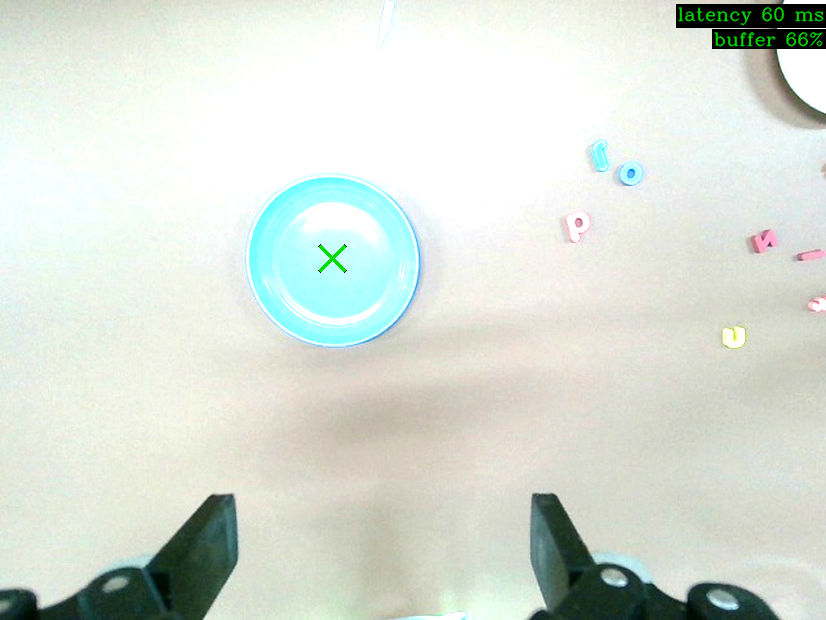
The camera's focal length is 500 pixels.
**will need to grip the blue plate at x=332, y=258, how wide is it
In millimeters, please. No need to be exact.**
199 millimeters

